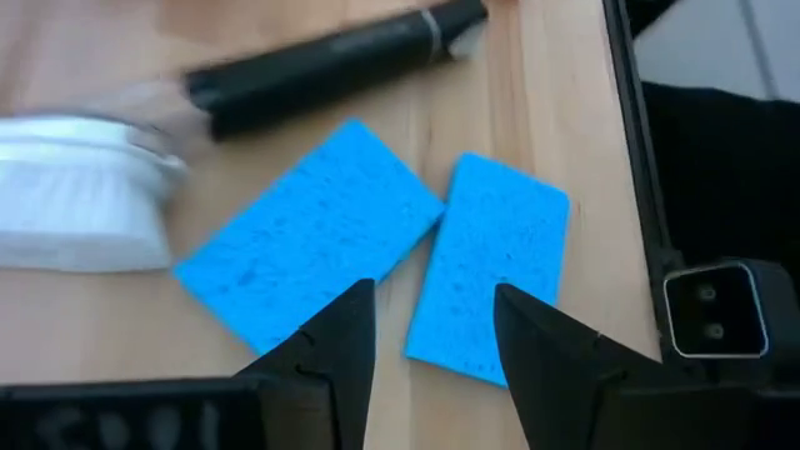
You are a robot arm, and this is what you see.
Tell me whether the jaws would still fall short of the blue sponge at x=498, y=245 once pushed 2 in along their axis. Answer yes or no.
yes
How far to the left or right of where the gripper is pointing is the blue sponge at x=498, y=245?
1.4 in to the right, roughly.
